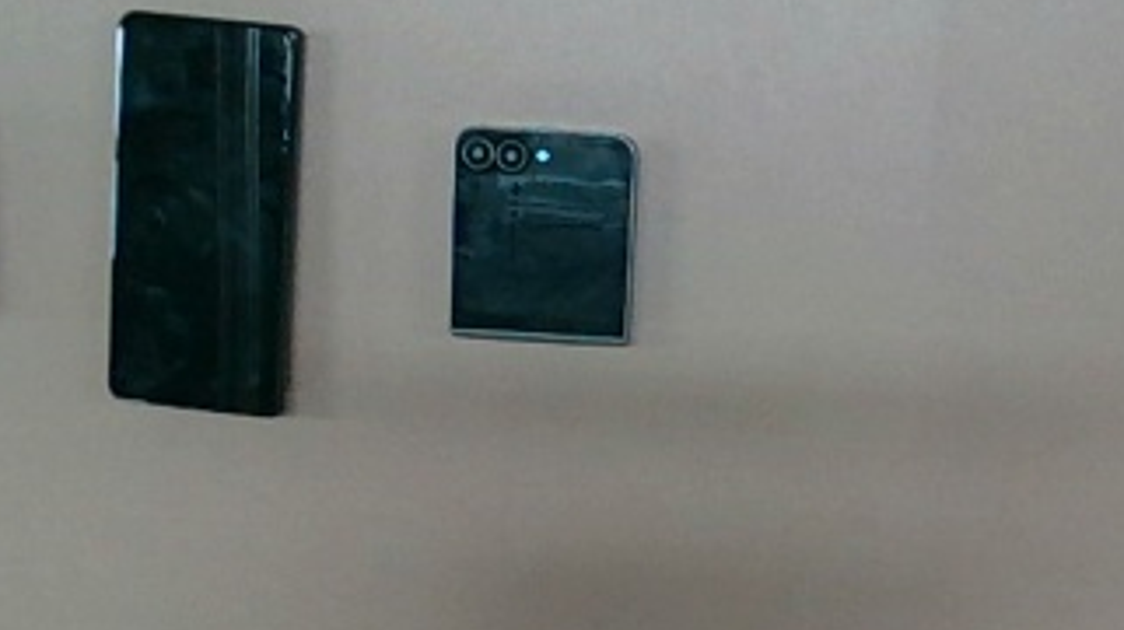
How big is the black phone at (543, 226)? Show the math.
True size ≈ 8.3 cm
Opposite edges: (539, 337), (548, 130)
Apparent size = sqrt((548 - 539)^2 + (337 - 130)^2) = 207 px
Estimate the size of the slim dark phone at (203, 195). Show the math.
True size ≈ 15.5 cm
Opposite edges: (194, 408), (211, 20)
Apparent size = sqrt((211 - 194)^2 + (408 - 20)^2) = 388 px
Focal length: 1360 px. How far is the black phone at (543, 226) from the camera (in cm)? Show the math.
Distance from the camera = focal length * true size / apparent size = 1360 * 8.3 / 207 = 54.5 cm
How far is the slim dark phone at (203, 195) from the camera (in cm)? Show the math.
Distance from the camera = focal length * true size / apparent size = 1360 * 15.5 / 388 = 54.3 cm
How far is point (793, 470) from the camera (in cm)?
56.3
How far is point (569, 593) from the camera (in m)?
0.577
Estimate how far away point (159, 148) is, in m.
0.535
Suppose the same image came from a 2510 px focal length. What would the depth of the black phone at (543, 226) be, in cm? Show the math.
Distance from the camera = focal length * true size / apparent size = 2510 * 8.3 / 207 = 100.6 cm
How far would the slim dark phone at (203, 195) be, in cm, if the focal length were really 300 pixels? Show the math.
Distance from the camera = focal length * true size / apparent size = 300 * 15.5 / 388 = 12.0 cm
